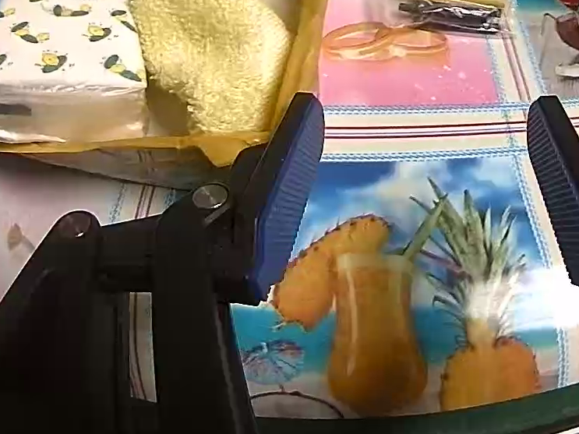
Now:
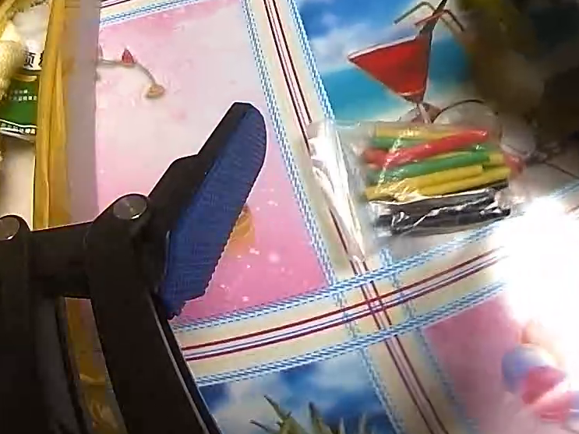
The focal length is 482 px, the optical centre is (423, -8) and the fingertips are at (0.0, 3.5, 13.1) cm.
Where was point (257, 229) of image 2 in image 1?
[452, 54]
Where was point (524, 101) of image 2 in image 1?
out of view
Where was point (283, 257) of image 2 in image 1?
[468, 77]
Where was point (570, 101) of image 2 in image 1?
out of view
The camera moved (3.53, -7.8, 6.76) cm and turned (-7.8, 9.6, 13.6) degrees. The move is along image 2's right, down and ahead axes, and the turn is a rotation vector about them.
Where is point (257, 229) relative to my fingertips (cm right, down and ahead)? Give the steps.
In image 1: (452, 54)
Lens distortion: too large to triangulate
Estimated depth ≈ 13.7 cm
Right of the camera ≈ -5.4 cm
Down from the camera ≈ 7.7 cm
From the fingertips = (right, down, depth) - fingertips = (-5.4, 7.7, 13.7) - (0.0, 3.5, 13.1) = (-5.4, 4.2, 0.6) cm
Would closing now pinch that exact spot? no
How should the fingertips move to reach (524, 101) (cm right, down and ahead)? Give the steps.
In image 1: out of view, so can't triangulate
Estimated depth ≈ 18.2 cm
Right of the camera ≈ 3.9 cm
Down from the camera ≈ 4.3 cm
From the fingertips = (right, down, depth) - fingertips = (3.9, 4.3, 18.2) - (0.0, 3.5, 13.1) = (3.9, 0.8, 5.1) cm
Would closing now pinch that exact spot? no
